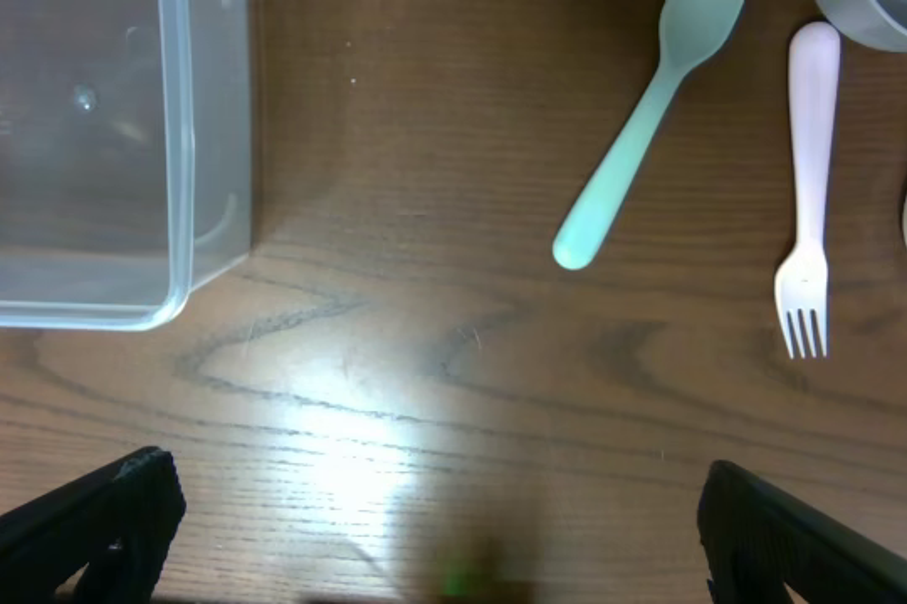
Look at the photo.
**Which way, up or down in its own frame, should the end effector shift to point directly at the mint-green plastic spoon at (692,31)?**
Up.

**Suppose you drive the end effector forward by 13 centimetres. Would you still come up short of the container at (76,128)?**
Yes.

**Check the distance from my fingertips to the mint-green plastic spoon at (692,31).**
25.2 centimetres.

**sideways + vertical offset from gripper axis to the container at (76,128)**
Left by 18.5 centimetres, then up by 3.6 centimetres.

